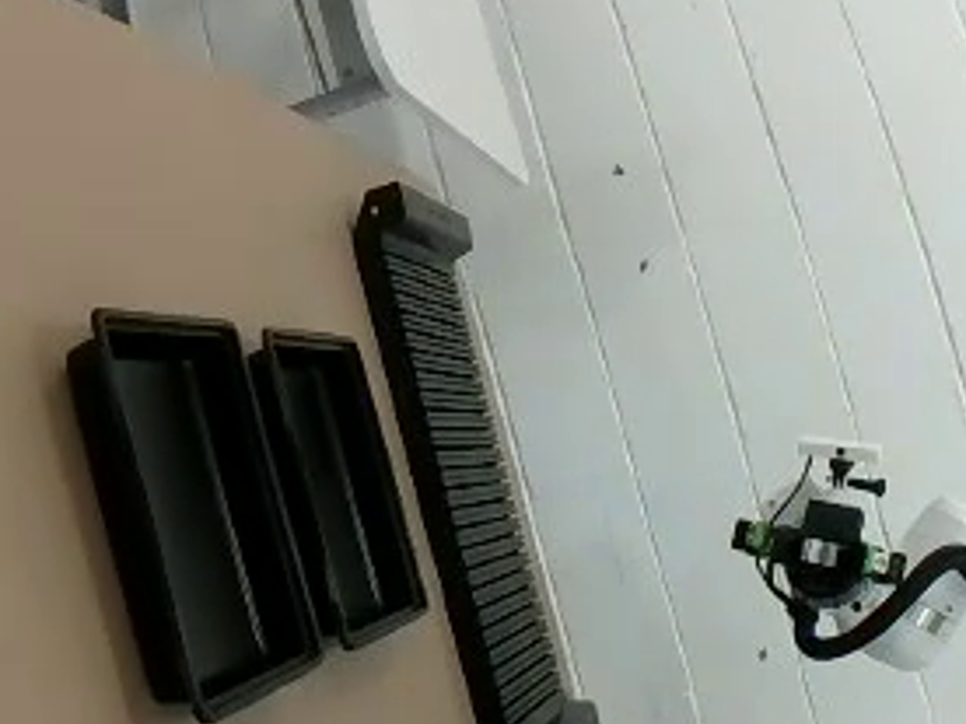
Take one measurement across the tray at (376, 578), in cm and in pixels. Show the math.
Physical span ≈ 19.1 cm
Opposite edges: (299, 332), (378, 634)
Apparent span = sqrt((378 - 299)^2 + (634 - 332)^2) = 312 px
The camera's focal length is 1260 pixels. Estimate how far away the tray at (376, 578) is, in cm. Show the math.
Depth = focal length * physical span / apparent span = 1260 * 19.1 / 312 = 77.1 cm
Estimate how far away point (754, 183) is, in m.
2.108
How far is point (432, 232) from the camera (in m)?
1.008
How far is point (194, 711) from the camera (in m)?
0.543
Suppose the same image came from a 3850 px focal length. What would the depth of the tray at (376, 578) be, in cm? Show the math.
Depth = focal length * physical span / apparent span = 3850 * 19.1 / 312 = 235.7 cm
